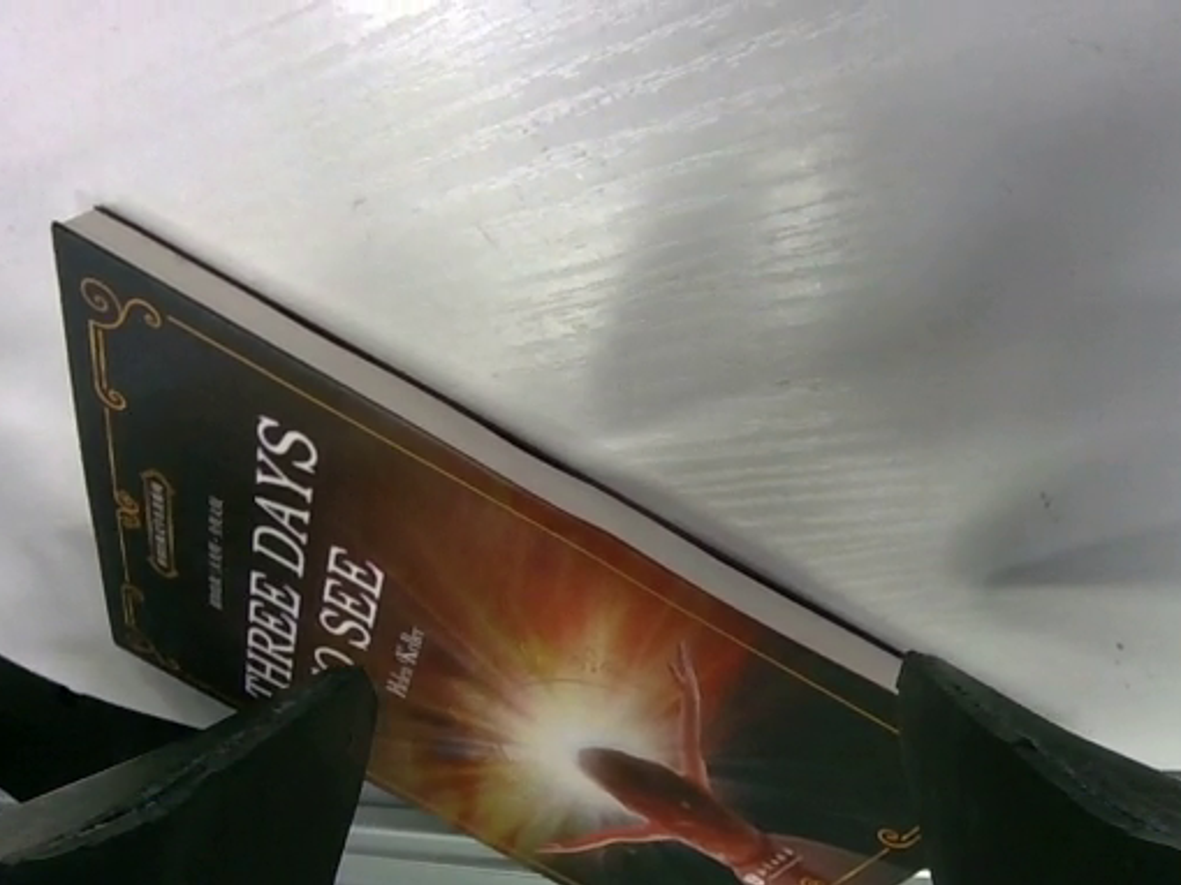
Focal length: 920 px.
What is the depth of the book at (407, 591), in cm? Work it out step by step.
Physical size ≈ 21.0 cm
Edges: (75, 405), (912, 874)
Size in the image = √((912 − 75)² + (874 − 405)²) = 959 px
Distance = focal length × physical size ÷ size in the image = 920 × 21.0 ÷ 959 = 20.1 cm
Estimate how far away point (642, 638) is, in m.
0.181
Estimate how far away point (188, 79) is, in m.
0.142
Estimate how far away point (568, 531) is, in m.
0.169
